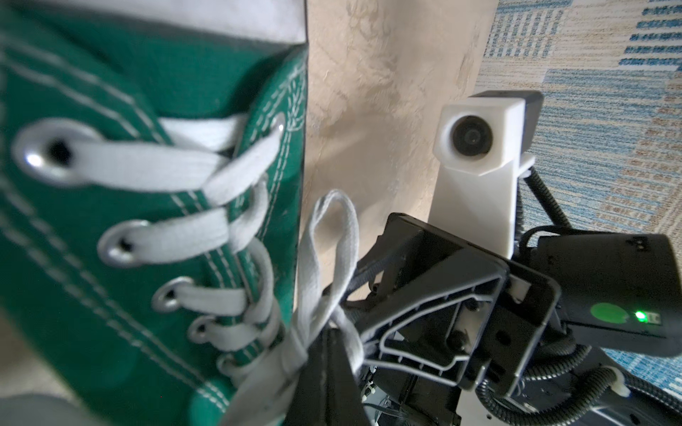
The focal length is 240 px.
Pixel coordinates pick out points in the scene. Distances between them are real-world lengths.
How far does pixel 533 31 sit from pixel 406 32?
0.418 meters

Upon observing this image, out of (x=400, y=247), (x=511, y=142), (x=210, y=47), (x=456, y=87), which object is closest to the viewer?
(x=210, y=47)

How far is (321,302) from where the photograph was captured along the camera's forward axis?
0.088 metres

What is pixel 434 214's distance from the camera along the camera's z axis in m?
0.162

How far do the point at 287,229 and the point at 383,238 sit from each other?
70 mm

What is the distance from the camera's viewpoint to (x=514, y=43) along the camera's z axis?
17.22 inches

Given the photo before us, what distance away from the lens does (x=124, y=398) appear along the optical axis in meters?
0.056

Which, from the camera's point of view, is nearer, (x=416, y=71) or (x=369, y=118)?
(x=369, y=118)

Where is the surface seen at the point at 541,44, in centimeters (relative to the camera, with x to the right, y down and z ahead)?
(37.6, -26.3, 41.8)

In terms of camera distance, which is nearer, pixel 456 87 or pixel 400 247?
pixel 400 247

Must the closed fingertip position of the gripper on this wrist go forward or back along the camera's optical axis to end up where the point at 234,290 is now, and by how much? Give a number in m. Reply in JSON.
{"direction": "back", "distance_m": 0.029}

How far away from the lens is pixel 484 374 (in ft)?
0.430

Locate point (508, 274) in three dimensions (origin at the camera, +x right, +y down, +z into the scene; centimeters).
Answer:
(9.1, 3.3, 11.9)

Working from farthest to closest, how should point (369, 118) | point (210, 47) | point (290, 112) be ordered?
point (369, 118) > point (290, 112) > point (210, 47)

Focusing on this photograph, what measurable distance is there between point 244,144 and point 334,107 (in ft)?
0.317

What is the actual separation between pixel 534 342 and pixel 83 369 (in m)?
0.171

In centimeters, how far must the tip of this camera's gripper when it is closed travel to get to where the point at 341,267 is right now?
2.8

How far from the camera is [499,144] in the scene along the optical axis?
11.2 cm

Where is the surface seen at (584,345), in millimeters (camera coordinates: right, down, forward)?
(178, 91, 165)

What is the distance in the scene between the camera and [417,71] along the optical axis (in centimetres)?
22.0

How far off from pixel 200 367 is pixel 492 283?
12.7cm

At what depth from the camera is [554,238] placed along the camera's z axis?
16.7cm

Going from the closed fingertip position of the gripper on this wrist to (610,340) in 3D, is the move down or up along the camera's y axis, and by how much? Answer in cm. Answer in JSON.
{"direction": "down", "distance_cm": 3.2}

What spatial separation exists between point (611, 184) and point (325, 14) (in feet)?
1.874

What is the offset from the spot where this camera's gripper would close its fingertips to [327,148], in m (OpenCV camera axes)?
(0.000, -0.084, 0.053)

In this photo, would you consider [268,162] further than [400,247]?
No

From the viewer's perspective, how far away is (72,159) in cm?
3.6
